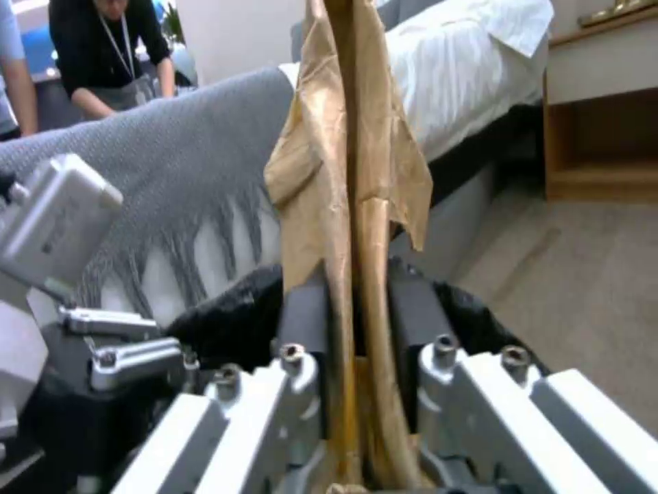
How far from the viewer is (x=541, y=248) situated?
1.039 m

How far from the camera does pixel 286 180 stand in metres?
0.148

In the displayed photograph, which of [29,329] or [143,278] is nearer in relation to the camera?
[29,329]

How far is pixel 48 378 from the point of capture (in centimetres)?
13.2

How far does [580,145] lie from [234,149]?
4.838 feet

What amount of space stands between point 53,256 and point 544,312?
36.68 inches

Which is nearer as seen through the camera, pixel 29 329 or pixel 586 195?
pixel 29 329

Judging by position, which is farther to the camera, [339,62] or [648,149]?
[648,149]

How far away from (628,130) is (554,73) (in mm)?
384

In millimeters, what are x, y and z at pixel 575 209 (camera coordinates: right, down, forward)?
(868, -91, 1176)

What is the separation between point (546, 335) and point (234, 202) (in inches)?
27.59

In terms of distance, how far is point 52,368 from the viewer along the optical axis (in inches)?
5.34

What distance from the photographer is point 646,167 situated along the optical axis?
43.41 inches

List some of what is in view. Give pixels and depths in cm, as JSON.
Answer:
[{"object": "trash bin", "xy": [234, 322], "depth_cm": 20.4}, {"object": "bed", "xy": [466, 76], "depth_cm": 92.7}]

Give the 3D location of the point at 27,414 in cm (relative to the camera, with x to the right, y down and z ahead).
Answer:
(-11.7, 4.9, 13.0)

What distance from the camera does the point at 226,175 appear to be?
53.3 centimetres

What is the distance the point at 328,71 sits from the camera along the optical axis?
13.7 cm

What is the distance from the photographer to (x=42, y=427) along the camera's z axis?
131 mm
